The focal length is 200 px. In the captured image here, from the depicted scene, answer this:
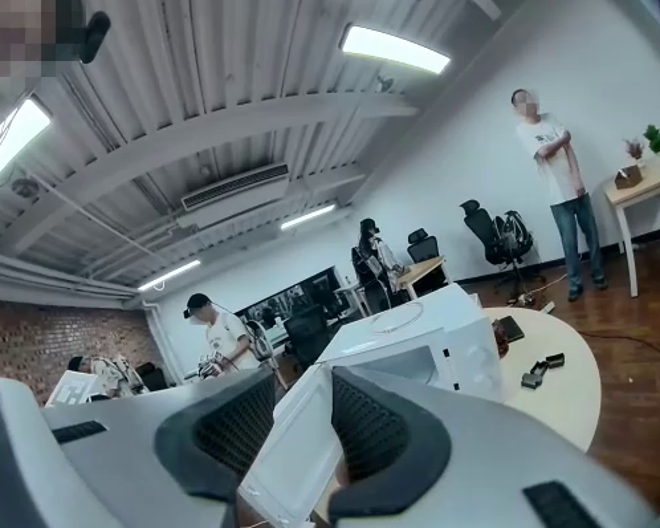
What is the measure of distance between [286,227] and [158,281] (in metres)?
2.600

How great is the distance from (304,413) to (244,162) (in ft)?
8.995

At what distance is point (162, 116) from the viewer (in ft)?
3.678

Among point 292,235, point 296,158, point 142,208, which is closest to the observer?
point 142,208

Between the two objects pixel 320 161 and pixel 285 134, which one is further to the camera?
pixel 320 161

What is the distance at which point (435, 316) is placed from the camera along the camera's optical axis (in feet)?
1.547

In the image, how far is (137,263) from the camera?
7.430 feet

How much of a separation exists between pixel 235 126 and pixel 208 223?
160.2 centimetres

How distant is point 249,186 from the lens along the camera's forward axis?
7.546 ft

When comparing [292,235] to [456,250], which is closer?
[456,250]

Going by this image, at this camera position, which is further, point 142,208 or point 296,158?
point 296,158

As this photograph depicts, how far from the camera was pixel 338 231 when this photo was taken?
5009mm

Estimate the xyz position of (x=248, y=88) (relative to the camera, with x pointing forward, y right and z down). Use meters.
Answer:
(1.386, -0.678, -1.612)

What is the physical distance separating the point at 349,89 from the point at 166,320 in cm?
526.2

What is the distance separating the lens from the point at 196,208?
2.104 m

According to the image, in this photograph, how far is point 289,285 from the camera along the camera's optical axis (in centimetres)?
436.0

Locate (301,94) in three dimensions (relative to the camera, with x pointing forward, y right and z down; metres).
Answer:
(1.725, -0.240, -1.765)

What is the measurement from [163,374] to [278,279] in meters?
2.989

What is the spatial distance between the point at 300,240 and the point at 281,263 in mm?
703

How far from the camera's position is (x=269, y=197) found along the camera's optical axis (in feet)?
9.345

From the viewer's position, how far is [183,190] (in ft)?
6.783

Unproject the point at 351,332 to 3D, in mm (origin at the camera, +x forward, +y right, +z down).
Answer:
(660, 77, 230)

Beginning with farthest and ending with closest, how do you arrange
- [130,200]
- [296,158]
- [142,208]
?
[296,158] > [142,208] > [130,200]
